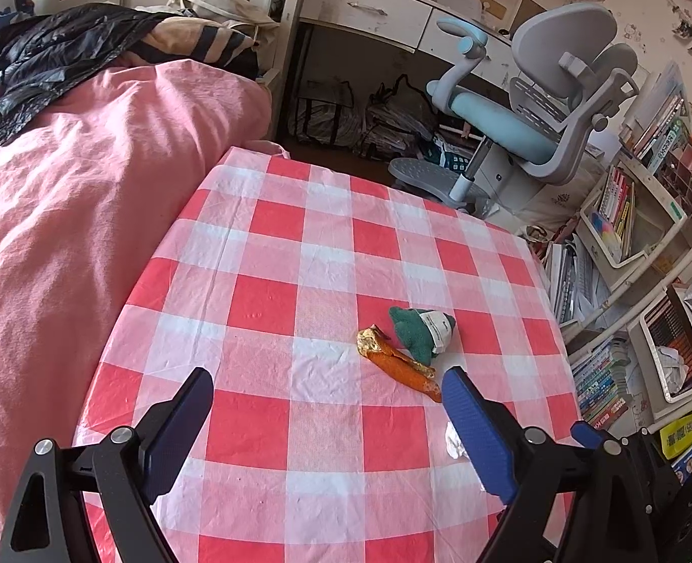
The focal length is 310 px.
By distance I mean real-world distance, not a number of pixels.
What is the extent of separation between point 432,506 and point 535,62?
0.792 metres

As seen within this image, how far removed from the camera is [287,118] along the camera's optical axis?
1.202 meters

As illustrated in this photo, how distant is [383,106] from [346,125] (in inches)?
8.74

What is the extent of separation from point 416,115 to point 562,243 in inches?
36.71

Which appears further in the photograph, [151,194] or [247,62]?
[247,62]

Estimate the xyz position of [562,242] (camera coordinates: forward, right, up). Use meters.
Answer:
(0.850, 0.726, 0.131)

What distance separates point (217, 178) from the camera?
337 millimetres

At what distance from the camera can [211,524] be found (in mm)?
140

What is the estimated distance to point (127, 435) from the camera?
0.202 ft

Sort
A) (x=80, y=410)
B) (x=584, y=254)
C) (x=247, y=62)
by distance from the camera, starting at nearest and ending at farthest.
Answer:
(x=80, y=410)
(x=247, y=62)
(x=584, y=254)

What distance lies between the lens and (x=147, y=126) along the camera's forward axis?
0.305m

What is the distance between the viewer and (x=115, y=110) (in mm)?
296

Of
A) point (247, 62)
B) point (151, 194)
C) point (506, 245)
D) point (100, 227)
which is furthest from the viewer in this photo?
point (247, 62)

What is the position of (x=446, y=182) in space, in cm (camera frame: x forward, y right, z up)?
(105.1, 36.9, 36.0)

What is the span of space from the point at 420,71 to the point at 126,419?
1700 millimetres

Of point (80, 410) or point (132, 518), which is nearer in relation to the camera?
point (132, 518)

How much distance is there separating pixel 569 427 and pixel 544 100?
2.324 feet

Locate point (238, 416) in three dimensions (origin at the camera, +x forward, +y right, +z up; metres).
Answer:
(0.196, -0.075, -0.095)

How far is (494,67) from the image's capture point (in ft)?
2.782

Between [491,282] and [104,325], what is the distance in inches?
16.82

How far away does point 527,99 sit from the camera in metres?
0.556

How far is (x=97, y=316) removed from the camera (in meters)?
0.191

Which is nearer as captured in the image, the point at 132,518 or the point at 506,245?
the point at 132,518
